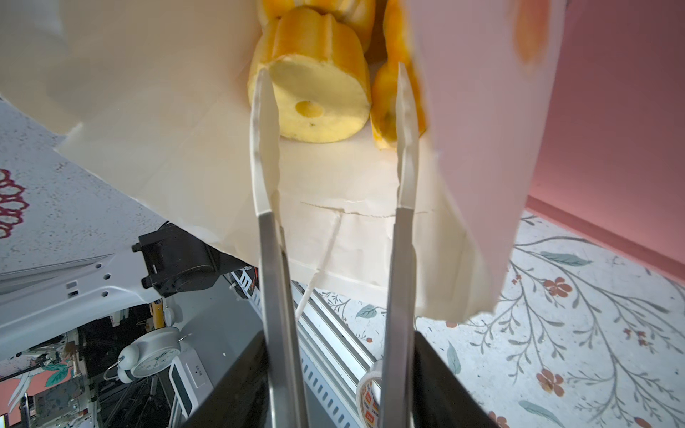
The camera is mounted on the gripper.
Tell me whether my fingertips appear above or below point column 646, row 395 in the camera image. Above
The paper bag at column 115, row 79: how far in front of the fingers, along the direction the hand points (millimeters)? Approximately 65 mm
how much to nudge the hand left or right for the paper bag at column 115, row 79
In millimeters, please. 104 mm left
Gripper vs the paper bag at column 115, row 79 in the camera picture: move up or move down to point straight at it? Up
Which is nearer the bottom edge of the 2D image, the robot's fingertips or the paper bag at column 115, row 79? The robot's fingertips
